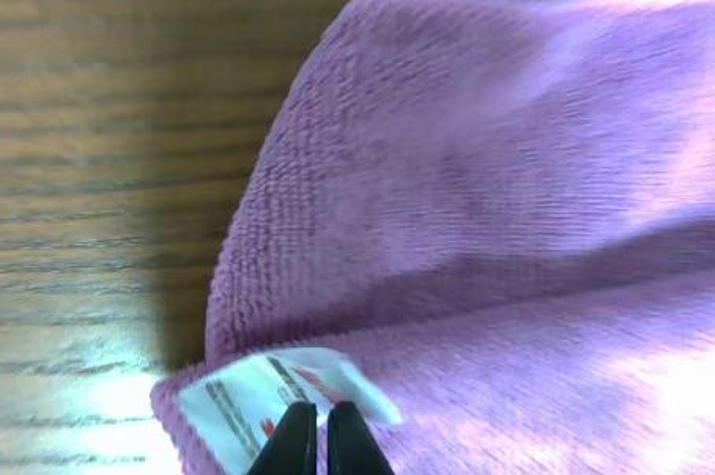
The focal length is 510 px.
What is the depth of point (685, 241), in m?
0.11
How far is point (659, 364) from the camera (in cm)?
10.6
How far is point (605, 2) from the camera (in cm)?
10.4
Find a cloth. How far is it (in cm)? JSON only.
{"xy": [526, 222], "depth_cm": 10.9}
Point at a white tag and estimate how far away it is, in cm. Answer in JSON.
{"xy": [232, 403], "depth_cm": 10.2}
